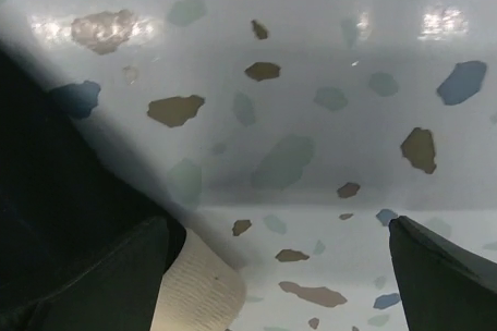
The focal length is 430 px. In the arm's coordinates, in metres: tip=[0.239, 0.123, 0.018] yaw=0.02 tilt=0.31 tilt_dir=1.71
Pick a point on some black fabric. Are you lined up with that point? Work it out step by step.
Black fabric: pixel (21, 199)
Where the gripper would land: (277, 203)
Error right in the image ≈ -0.088 m
Error up in the image ≈ 0.009 m
Image right, in the arm's axes = (cos(yaw), sin(yaw)) = (cos(0.02), sin(0.02)) = (1.000, 0.020)
Image up, in the arm's axes = (-sin(yaw), cos(yaw)) = (-0.020, 1.000)
Move = error right * image right + error up * image up = -0.088 * (1.000, 0.020) + 0.009 * (-0.020, 1.000) = (-0.088, 0.007) m
Goal = tip + move = (0.239, 0.123) + (-0.088, 0.007) = (0.151, 0.130) m
Length of the move = sqrt((-0.088)^2 + 0.007^2) = 0.088 m
Lined up (within 0.02 m)? 0.088 >= 0.02, so no
